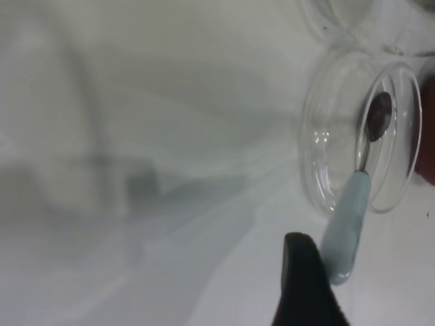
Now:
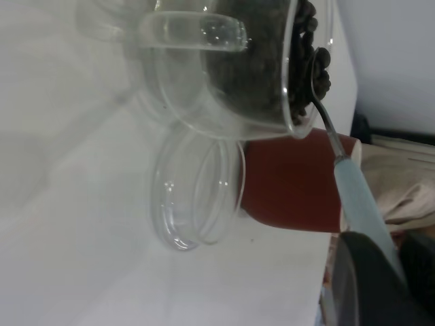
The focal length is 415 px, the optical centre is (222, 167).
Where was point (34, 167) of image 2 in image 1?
[174, 84]
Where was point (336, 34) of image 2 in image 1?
out of view
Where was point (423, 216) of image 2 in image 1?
out of view
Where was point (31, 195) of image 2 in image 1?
[173, 120]
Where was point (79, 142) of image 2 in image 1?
[225, 59]
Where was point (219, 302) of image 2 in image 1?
[389, 285]
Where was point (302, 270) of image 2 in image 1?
out of view
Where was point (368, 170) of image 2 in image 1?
out of view
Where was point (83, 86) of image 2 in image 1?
out of view
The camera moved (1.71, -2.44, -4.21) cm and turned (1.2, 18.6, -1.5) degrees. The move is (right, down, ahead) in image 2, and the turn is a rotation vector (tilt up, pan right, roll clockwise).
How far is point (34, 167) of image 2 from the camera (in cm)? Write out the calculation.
In image 1: (174, 84)
Lens distortion: small
With the camera's turn undone = (174, 84) rotated by (-1.2, -18.6, 1.5) degrees = (30, 82)
Shift in y = 82 - 167 = -85 px
Pixels from centre = 82 - 167 = -85 px
Depth = (focal length · move down - pixels from centre · move ahead) / shift = (415 · (-2.44) - (-85) · (-4.21)) / (-85) = (-1012.6 - 357.85) / (-85) = -1370.45 / (-85) = 16.1 cm
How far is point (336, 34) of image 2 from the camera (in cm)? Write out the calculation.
In image 1: out of view, so can't triangulate
Depth by eye ≈ 61.6 cm
